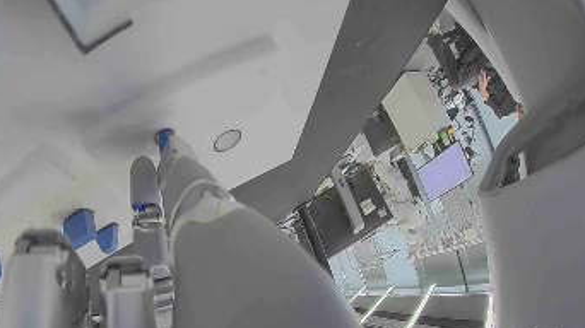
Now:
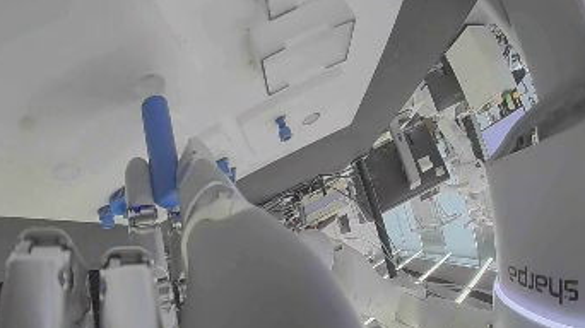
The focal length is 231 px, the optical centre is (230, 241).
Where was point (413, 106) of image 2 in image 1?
[353, 151]
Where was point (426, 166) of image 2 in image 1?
[369, 209]
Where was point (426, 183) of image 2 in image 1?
[370, 225]
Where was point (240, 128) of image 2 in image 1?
[94, 158]
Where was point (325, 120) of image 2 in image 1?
[254, 149]
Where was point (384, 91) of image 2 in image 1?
[337, 109]
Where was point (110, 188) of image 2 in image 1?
out of view
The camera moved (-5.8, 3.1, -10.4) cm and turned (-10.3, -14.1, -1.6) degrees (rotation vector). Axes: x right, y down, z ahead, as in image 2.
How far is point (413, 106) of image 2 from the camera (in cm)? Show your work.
Match in image 1: (353, 151)
Lens distortion: too large to triangulate
Estimated depth ~ 96.7 cm
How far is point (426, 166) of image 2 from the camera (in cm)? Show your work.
Match in image 1: (369, 209)
Lens distortion: too large to triangulate
Estimated depth ~ 102.6 cm
